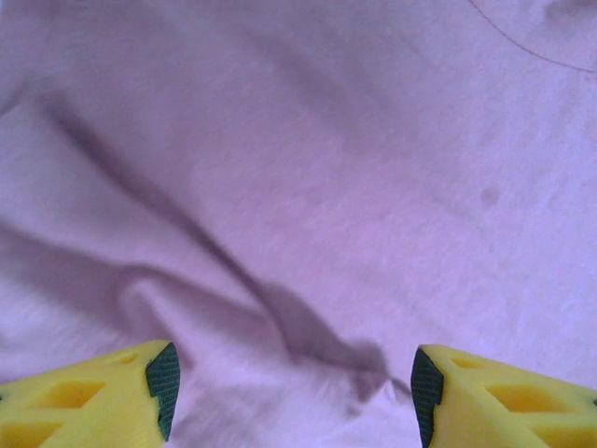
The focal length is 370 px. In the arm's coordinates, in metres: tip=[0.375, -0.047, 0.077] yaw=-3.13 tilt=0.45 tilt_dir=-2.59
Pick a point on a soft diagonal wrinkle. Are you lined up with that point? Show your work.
Soft diagonal wrinkle: pixel (232, 271)
Where the gripper would land: (236, 277)
Gap right in the picture: about -0.001 m
Gap up in the picture: about 0.003 m
Picture right, in the arm's axes = (cos(yaw), sin(yaw)) = (cos(-3.13), sin(-3.13)) = (-1.000, -0.012)
Picture up, in the arm's axes = (-sin(yaw), cos(yaw)) = (0.012, -1.000)
Move = gap right * picture right + gap up * picture up = -0.001 * (-1.000, -0.012) + 0.003 * (0.012, -1.000) = (0.001, -0.003) m
Target = tip + move = (0.375, -0.047) + (0.001, -0.003) = (0.376, -0.050) m
Length of the move = sqrt(0.001^2 + (-0.003)^2) = 0.003 m
Lined up (within 0.02 m)? 0.003 < 0.02, so yes
